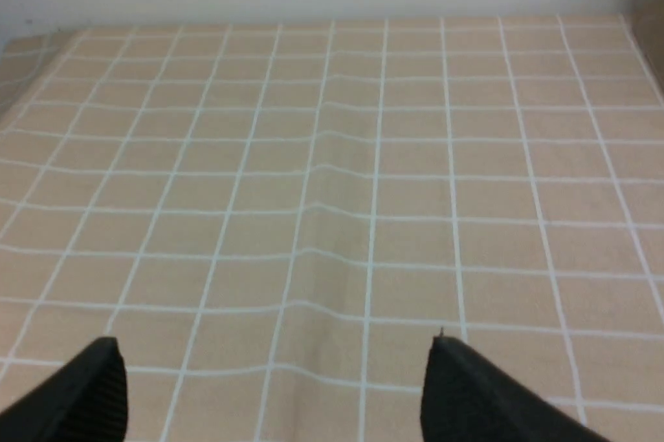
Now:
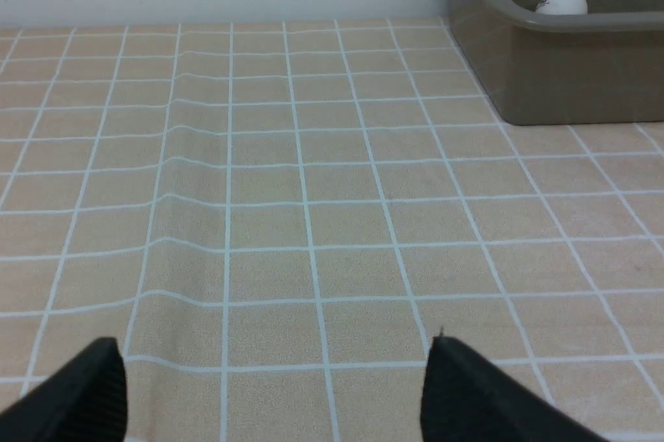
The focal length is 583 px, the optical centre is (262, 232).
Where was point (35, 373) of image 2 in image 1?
[188, 367]
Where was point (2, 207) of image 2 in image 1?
[163, 206]
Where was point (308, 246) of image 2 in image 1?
[455, 266]
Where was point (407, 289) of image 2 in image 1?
[561, 321]
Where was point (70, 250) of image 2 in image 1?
[221, 252]
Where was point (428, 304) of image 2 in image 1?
[583, 340]
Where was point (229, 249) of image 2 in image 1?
[372, 262]
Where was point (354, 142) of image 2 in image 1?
[512, 155]
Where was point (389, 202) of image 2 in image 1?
[548, 224]
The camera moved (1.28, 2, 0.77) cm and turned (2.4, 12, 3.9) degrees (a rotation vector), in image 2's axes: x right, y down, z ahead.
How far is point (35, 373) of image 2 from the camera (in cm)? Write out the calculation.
Match in image 1: (188, 367)
Lens distortion: small
Without the rotation = (188, 367) rotated by (-2.4, -12, -3.9) degrees = (68, 410)
Disparity in y = 410 - 373 = 37 px
Pixels from centre = 410 - 232 = 178 px
Depth = (focal length * move down - pixels from centre * move ahead) / disparity = (583 * 2 - 178 * 0.77) / 37 = (1166 - 137.06) / 37 = 1028.94 / 37 = 27.8 cm
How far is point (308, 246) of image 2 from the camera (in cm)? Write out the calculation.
Match in image 1: (455, 266)
Lens distortion: small
Without the rotation = (455, 266) rotated by (-2.4, -12, -3.9) degrees = (330, 280)
Disparity in y = 280 - 246 = 34 px
Pixels from centre = 280 - 232 = 48 px
Depth = (focal length * move down - pixels from centre * move ahead) / disparity = (583 * 2 - 48 * 0.77) / 34 = (1166 - 36.96) / 34 = 1129.04 / 34 = 33.2 cm
